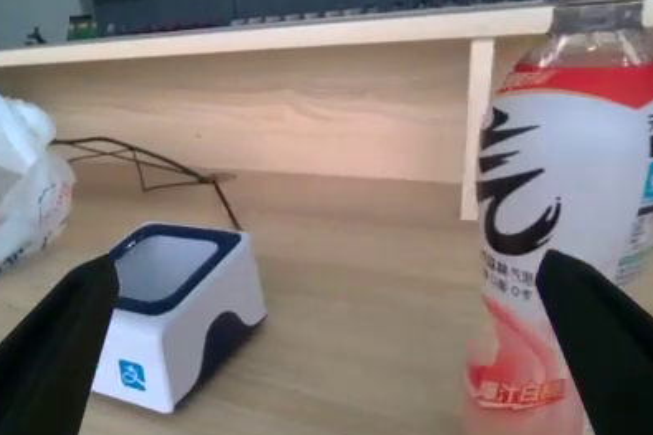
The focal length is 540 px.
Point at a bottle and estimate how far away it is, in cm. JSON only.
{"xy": [586, 133], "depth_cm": 15.6}
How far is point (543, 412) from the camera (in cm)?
20.6
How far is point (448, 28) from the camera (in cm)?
41.9
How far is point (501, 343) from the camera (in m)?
0.206
